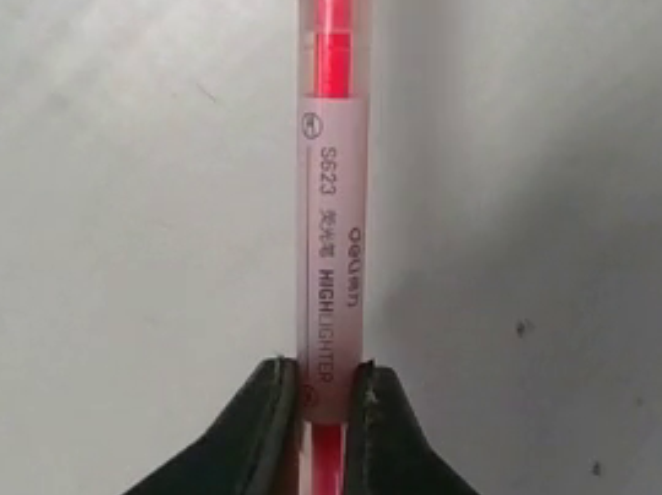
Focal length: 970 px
As far as I can tell, point (67, 89) is 19 cm from the camera.
From the lens, point (440, 275) is about 19 cm away.
The depth gap between point (312, 109) and the farther point (449, 69) is 5 cm.
Measured point to point, point (315, 167) and point (440, 275) are 7 cm apart.
